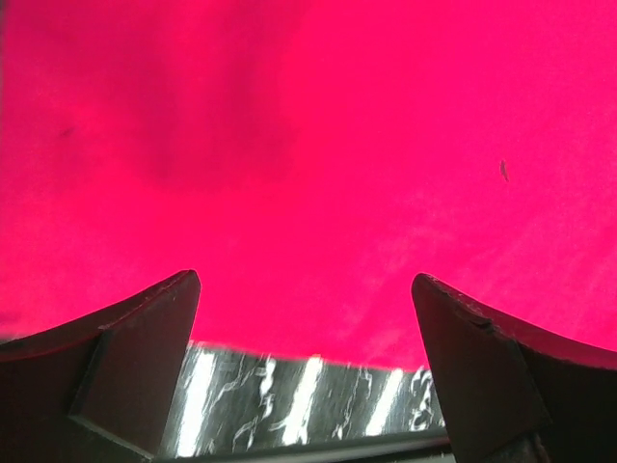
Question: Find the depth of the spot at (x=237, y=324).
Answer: 238 millimetres.

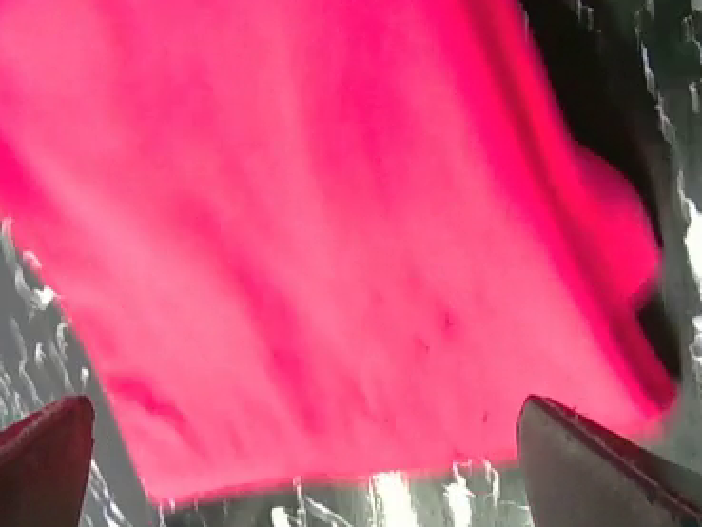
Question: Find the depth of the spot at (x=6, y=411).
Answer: 479 millimetres.

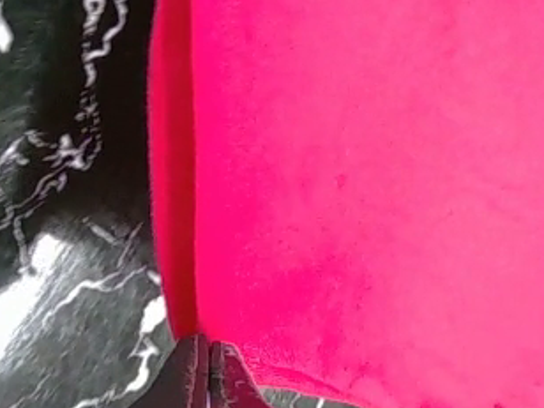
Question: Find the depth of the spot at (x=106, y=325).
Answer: 245 millimetres.

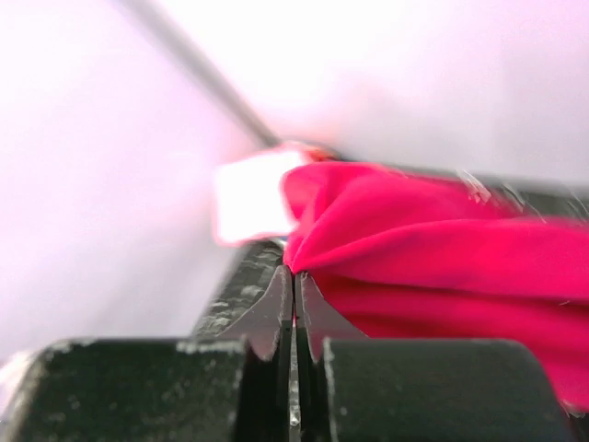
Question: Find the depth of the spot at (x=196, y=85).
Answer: 855 millimetres.

